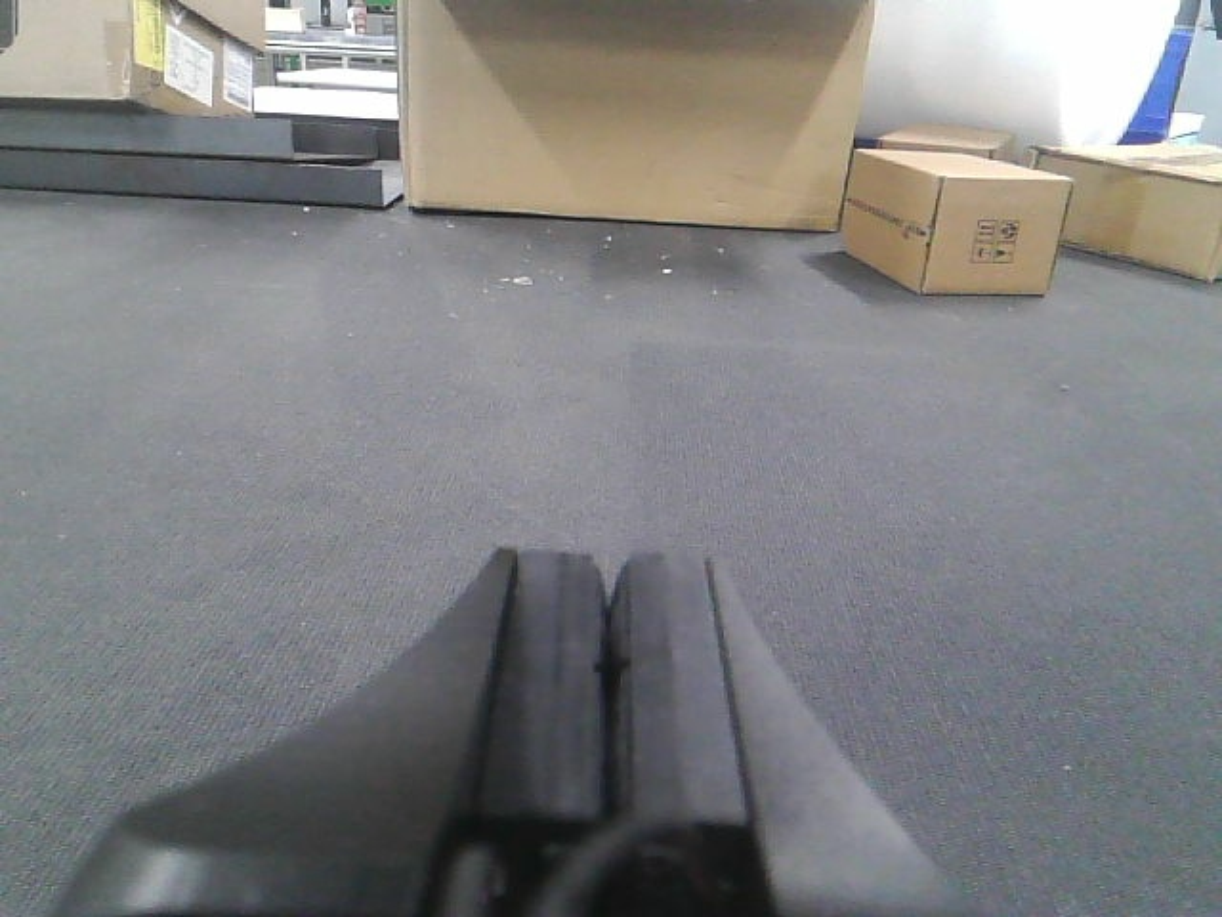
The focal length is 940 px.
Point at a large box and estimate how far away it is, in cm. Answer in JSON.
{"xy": [631, 106], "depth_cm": 90.9}
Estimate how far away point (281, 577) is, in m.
0.355
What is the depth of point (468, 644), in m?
0.097
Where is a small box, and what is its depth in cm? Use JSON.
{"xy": [955, 220], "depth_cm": 73.8}
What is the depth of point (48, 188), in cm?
94.7
